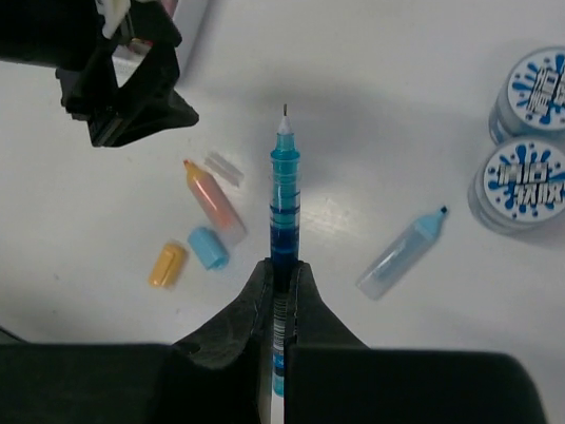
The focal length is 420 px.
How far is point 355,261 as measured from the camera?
37.6 centimetres

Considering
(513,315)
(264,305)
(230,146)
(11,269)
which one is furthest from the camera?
(11,269)

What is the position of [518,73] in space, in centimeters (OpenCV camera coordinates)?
(16.8, -9.9, 28.7)

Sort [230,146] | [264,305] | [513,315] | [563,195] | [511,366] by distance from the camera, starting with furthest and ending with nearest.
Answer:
[230,146] → [513,315] → [563,195] → [264,305] → [511,366]

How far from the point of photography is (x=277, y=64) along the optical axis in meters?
0.425

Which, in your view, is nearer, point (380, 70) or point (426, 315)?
point (426, 315)

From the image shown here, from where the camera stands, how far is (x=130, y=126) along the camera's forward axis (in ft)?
0.933

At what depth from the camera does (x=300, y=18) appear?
423mm

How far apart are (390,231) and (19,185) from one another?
44.6cm

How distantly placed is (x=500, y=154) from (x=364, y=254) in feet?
0.471

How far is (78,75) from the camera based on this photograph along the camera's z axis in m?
0.246

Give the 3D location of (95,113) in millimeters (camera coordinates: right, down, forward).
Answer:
(-122, -64, 275)

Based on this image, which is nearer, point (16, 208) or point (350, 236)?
point (350, 236)

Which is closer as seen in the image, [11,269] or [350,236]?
[350,236]

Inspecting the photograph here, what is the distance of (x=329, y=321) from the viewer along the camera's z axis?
90 mm

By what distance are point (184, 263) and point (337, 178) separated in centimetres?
17.9

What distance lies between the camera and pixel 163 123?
309 millimetres

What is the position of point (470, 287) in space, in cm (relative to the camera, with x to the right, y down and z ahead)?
(16.0, 6.4, 34.2)

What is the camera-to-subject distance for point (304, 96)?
16.21 inches

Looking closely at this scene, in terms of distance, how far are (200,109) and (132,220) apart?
14.2 cm

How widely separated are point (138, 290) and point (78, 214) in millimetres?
120

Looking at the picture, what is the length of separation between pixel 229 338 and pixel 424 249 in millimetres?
304

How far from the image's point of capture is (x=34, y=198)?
0.506 metres
